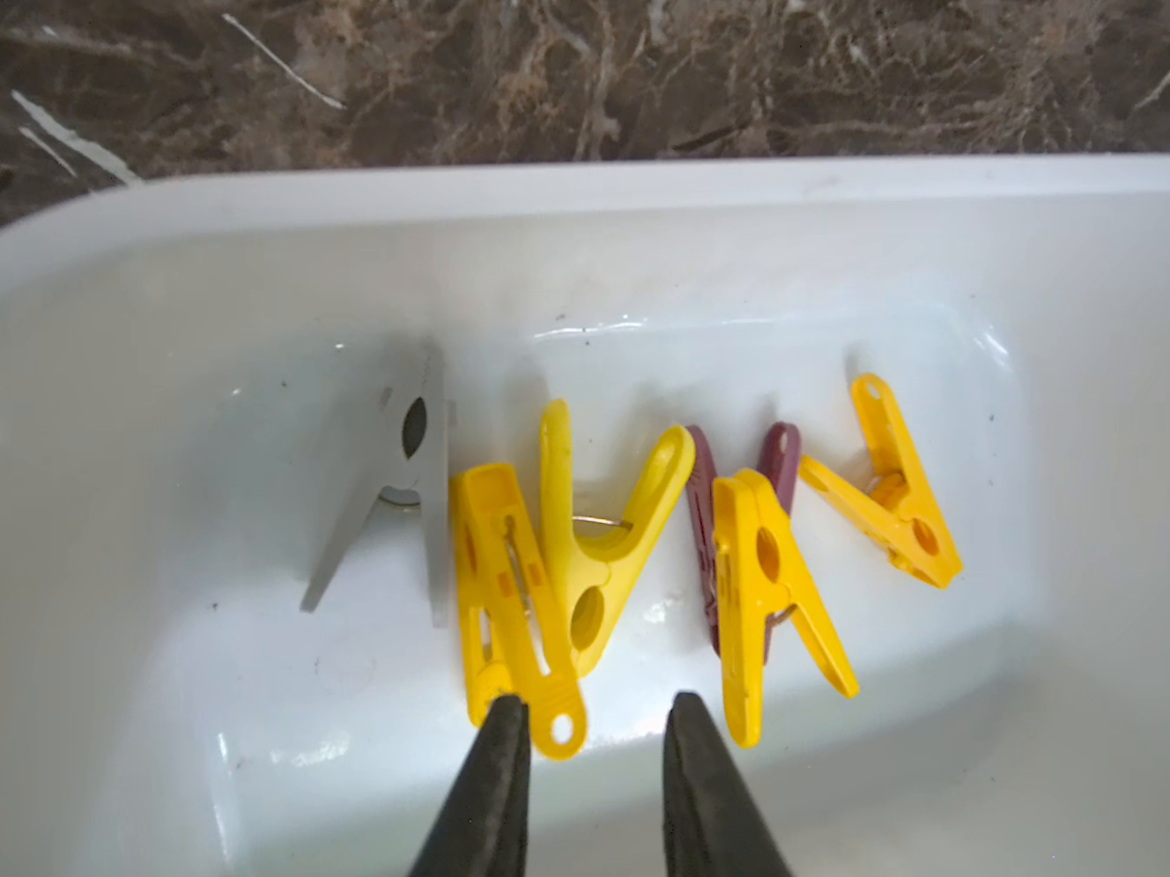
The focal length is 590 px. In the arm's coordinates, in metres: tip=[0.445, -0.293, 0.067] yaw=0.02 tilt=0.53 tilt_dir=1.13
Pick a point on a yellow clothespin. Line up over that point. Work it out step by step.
Yellow clothespin: at (899, 518)
Going straight down, the gripper lands at: (558, 653)
Offset right in the picture ≈ 0.088 m
Offset up in the picture ≈ 0.021 m
Picture right, in the arm's axes = (cos(yaw), sin(yaw)) = (cos(0.02), sin(0.02)) = (1.000, 0.020)
Picture up, in the arm's axes = (-sin(yaw), cos(yaw)) = (-0.020, 1.000)
Move = offset right × picture right + offset up × picture up = 0.088 × (1.000, 0.020) + 0.021 × (-0.020, 1.000) = (0.088, 0.023) m
New position = tip + move = (0.445, -0.293) + (0.088, 0.023) = (0.533, -0.270) m
Length of the move = √(0.088² + 0.023²) = 0.091 m
Lined up before the move (within 0.02 m)? 0.091 ≥ 0.02, so no
